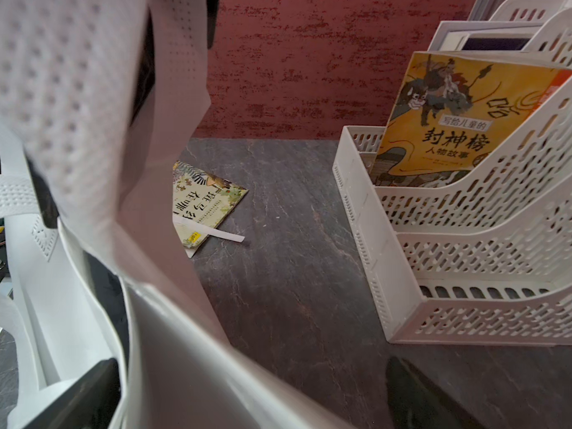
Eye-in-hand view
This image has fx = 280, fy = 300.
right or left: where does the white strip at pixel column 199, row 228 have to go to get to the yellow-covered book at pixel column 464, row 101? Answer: Right.
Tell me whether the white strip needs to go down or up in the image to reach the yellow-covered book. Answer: Up.
